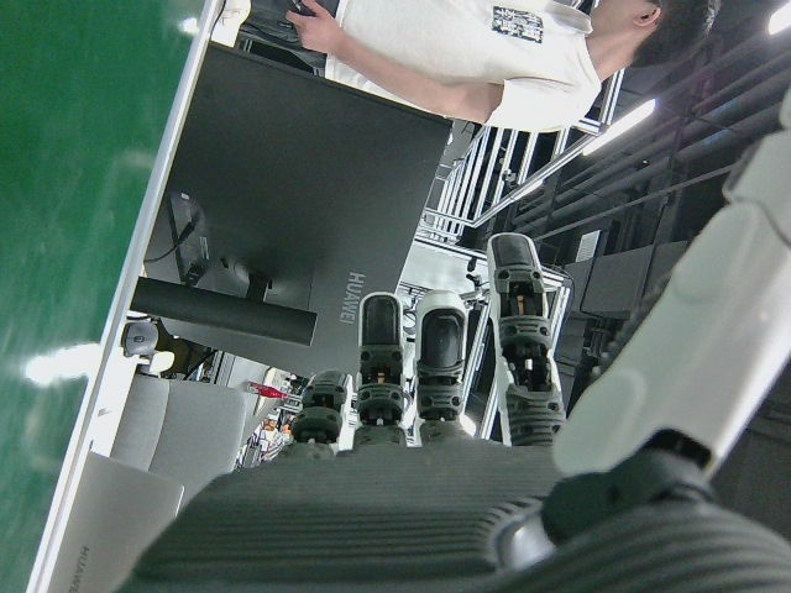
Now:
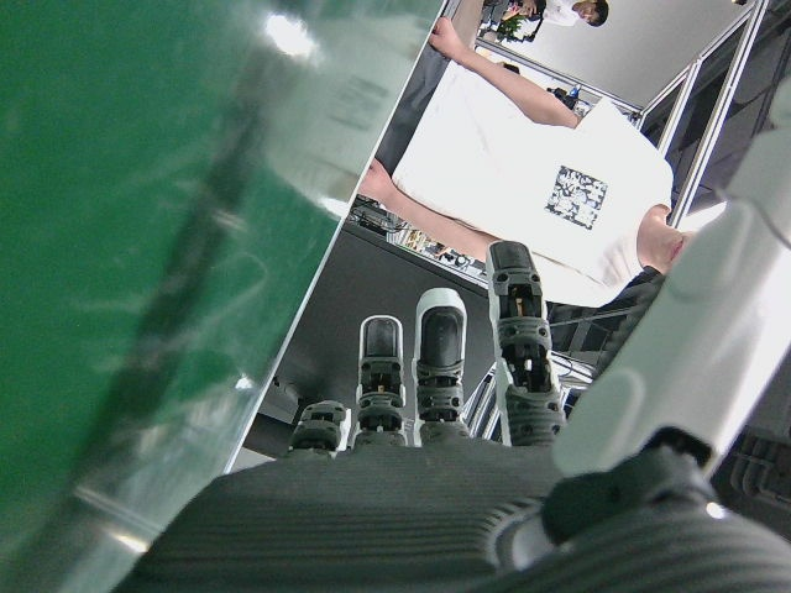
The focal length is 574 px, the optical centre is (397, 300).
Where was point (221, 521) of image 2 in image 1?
on the gripper
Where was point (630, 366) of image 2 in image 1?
on the gripper
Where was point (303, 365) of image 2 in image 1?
[250, 236]
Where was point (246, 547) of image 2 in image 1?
on the gripper
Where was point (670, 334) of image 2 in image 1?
moved
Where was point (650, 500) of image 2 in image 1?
on the gripper
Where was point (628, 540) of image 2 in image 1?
on the gripper
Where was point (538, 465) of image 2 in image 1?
on the gripper
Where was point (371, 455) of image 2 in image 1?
on the gripper
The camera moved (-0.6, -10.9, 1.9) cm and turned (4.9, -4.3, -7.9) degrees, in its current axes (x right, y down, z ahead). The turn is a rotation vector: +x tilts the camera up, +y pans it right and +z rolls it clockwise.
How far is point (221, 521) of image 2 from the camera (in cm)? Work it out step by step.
Same point in image 1: it moves with the camera, so can't triangulate
Estimated depth ≈ 7.8 cm
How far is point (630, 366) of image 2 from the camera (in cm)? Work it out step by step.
Same point in image 1: it moves with the camera, so can't triangulate
Estimated depth ≈ 7.6 cm
